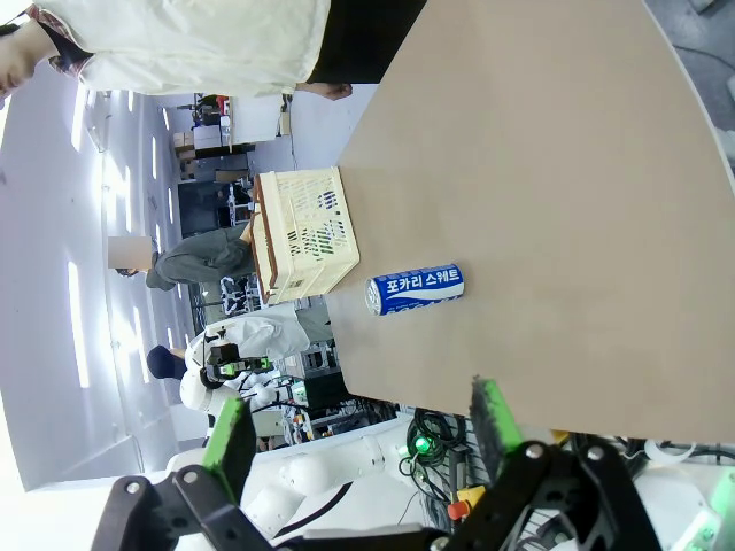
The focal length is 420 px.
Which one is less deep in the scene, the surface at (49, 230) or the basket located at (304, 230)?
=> the basket located at (304, 230)
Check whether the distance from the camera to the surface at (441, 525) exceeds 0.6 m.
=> yes
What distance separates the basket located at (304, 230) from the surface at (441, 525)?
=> about 0.87 m
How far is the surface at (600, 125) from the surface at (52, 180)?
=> about 3.63 m
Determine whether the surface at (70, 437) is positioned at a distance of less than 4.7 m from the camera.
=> yes
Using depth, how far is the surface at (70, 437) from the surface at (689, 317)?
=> about 3.18 m
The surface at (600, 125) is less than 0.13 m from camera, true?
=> no
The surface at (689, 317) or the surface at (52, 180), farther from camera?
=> the surface at (52, 180)
